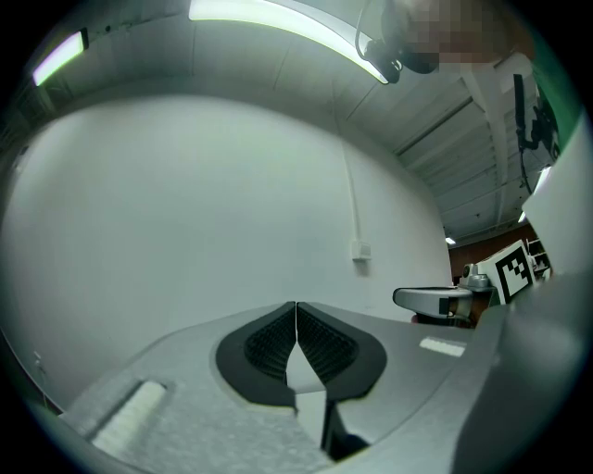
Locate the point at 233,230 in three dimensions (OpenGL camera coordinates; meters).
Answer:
(-0.219, 0.020, -0.460)

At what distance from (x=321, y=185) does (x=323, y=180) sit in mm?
37

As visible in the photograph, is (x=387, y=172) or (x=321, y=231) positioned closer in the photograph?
(x=321, y=231)

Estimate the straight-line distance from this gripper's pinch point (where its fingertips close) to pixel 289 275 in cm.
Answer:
39.6

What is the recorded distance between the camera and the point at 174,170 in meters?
0.415

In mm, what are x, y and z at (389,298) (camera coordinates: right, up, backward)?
(519, -354, -664)

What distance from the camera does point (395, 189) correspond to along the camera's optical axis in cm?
104.4

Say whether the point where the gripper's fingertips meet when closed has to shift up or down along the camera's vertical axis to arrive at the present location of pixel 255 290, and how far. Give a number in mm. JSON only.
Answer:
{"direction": "down", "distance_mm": 127}

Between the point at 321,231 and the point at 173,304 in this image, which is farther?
the point at 321,231

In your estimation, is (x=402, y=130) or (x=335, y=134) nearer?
(x=335, y=134)

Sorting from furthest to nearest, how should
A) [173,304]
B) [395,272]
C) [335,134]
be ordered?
[335,134], [395,272], [173,304]

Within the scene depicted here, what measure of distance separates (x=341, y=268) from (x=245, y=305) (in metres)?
0.413

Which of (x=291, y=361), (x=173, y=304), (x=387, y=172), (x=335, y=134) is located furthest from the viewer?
(x=387, y=172)

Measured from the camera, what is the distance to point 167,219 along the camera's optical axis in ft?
1.222

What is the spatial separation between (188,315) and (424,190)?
8.775ft

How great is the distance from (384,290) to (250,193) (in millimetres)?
822

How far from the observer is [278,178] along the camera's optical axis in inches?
23.21

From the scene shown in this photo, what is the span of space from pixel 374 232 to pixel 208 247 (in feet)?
2.672

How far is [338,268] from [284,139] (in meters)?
0.727

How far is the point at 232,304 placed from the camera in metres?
0.394

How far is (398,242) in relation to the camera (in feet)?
2.750

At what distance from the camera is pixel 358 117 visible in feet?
3.504

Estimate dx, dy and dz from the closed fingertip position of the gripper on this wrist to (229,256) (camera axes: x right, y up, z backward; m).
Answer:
(-0.232, -0.016, -0.322)

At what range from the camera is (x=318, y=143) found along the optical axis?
0.780 m

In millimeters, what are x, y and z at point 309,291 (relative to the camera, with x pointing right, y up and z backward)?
(44, -209, -505)

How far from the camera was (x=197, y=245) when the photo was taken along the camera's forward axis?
399 millimetres

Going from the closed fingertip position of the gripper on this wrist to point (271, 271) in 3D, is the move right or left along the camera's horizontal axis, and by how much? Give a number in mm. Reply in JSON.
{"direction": "left", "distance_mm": 96}
